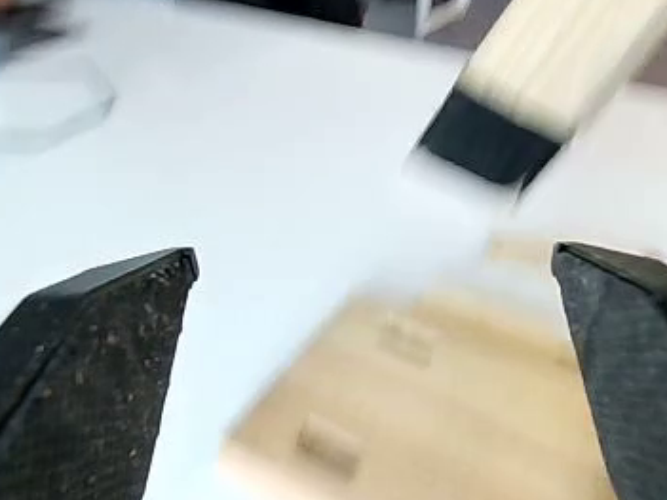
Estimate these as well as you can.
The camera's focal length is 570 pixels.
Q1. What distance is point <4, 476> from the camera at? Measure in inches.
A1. 2.2 in

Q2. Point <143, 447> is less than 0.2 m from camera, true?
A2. yes

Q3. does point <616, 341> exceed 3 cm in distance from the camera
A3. yes

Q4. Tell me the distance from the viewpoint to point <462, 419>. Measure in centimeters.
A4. 29.8 cm

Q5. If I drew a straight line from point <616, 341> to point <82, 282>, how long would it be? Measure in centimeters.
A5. 7.2 cm

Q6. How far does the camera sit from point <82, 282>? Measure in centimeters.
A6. 7.8 cm

